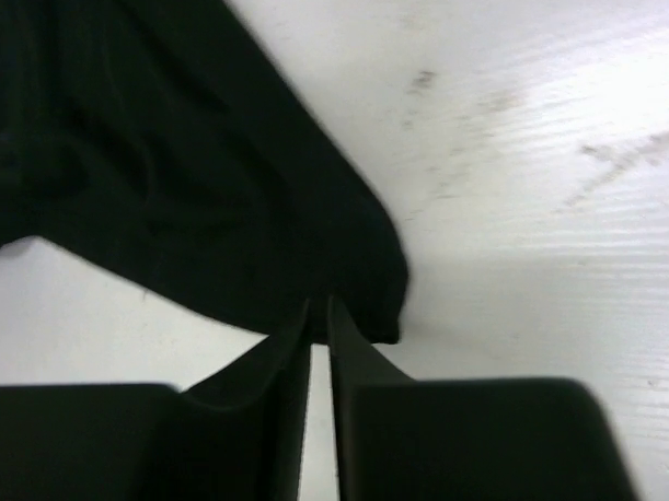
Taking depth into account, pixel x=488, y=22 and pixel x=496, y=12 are 4mm apart.
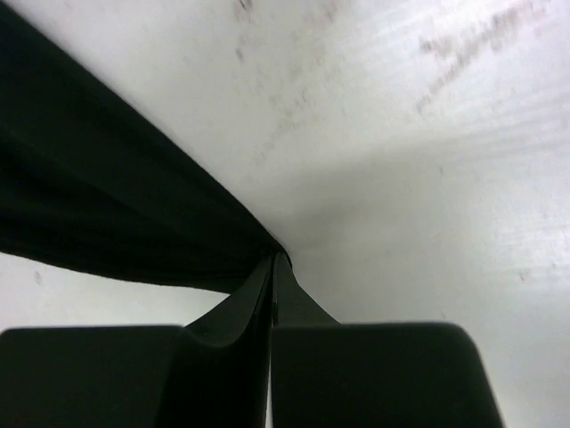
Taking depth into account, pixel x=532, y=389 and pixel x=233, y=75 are 170mm apart.
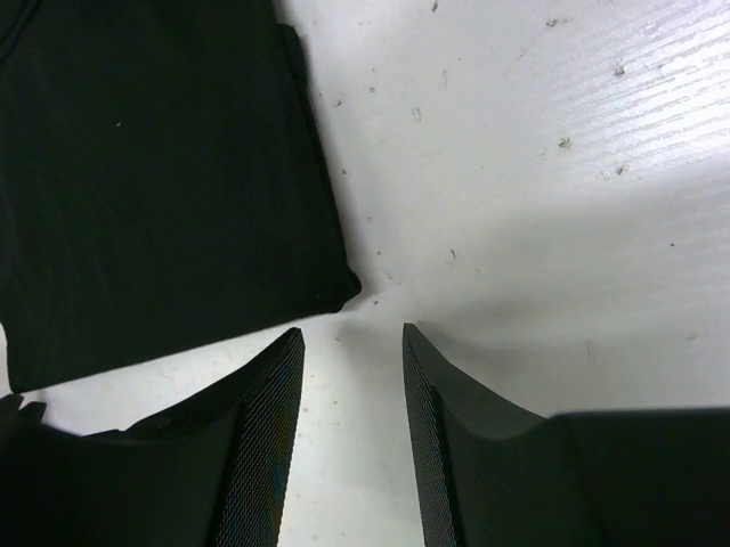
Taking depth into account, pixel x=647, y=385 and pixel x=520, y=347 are 33mm apart.
